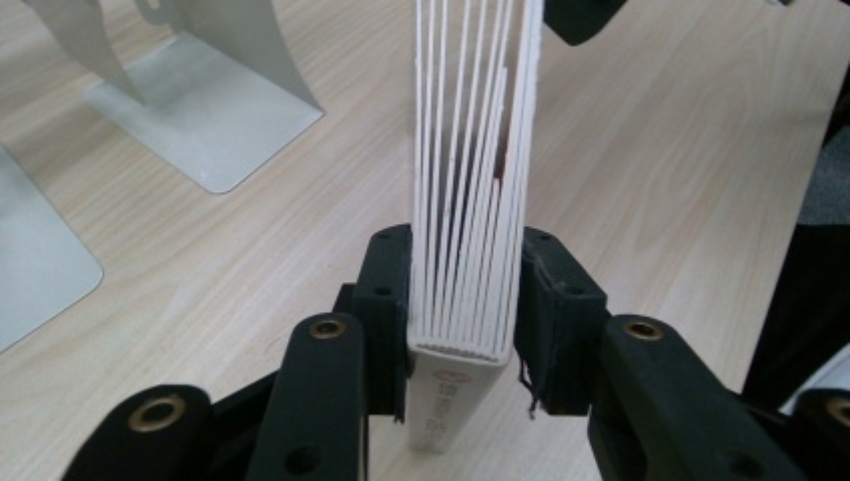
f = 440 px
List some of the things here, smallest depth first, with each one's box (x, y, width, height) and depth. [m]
1. white metal bookend: [0, 146, 102, 205]; 0.210 m
2. white metal bookend: [30, 0, 293, 192]; 0.278 m

